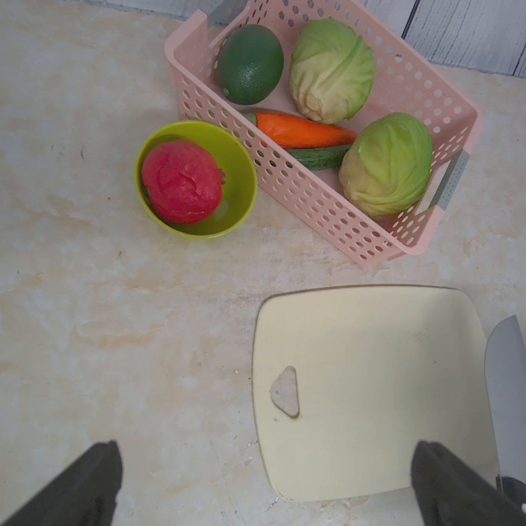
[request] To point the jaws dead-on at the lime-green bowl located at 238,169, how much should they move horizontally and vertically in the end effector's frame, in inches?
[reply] left: 0.7 and up: 1.2
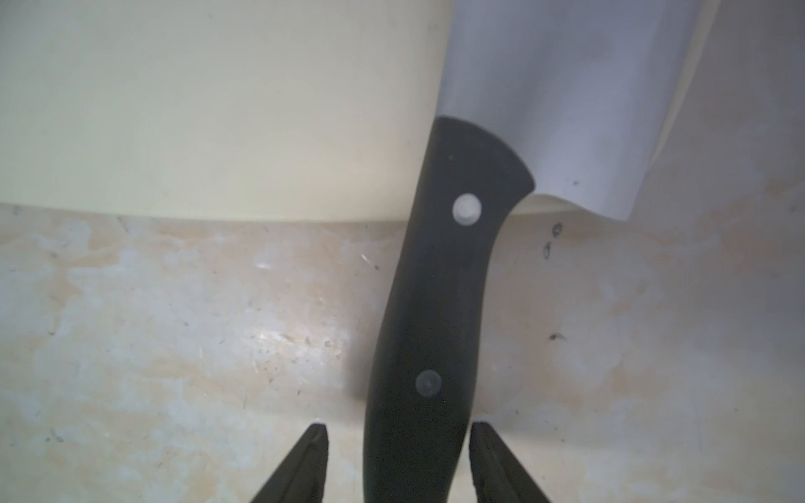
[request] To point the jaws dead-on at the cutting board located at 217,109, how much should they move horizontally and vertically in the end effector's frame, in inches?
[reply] left: 2.2 and up: 3.5
